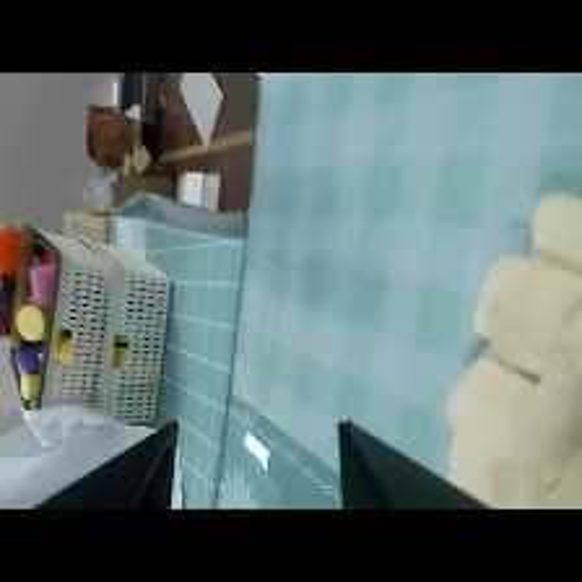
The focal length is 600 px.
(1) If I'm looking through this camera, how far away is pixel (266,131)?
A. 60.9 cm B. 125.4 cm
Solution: A
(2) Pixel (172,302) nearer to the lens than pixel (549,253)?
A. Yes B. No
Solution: B
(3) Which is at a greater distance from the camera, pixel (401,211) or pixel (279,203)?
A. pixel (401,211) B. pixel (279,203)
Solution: B
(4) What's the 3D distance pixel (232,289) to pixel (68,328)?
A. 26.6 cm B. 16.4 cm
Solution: A
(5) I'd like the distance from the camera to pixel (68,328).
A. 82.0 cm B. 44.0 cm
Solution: A
